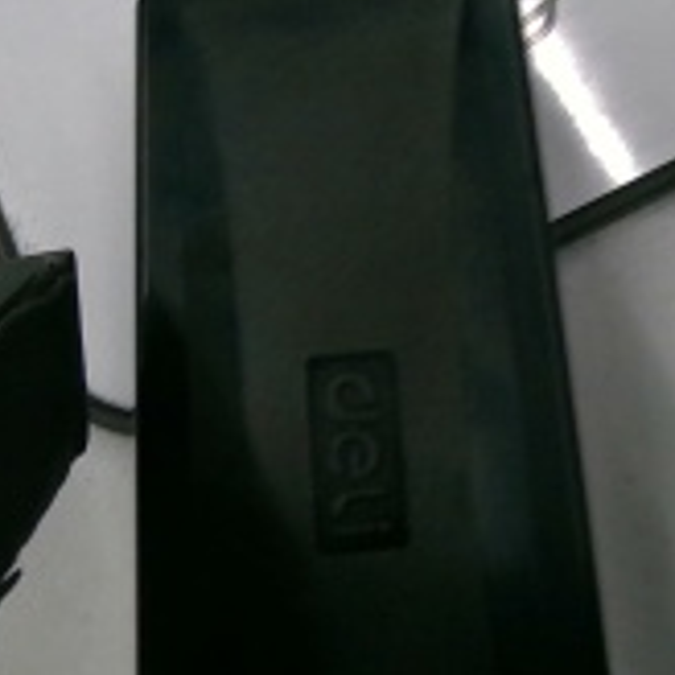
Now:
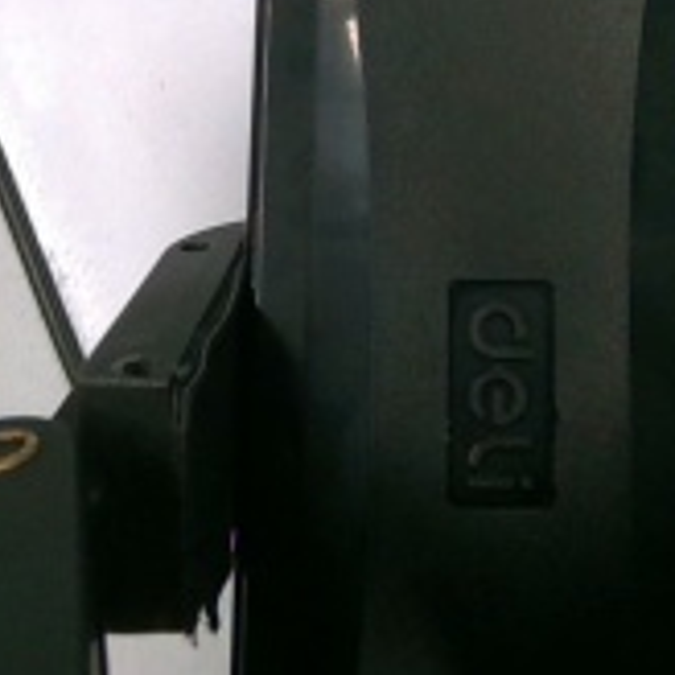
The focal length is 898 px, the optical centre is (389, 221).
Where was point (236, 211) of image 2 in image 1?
hidden
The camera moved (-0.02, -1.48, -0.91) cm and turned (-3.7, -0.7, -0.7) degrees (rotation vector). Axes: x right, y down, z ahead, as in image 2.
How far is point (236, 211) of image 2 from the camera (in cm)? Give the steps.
Same point in image 1: hidden, so can't triangulate
Estimated depth ≈ 15.0 cm
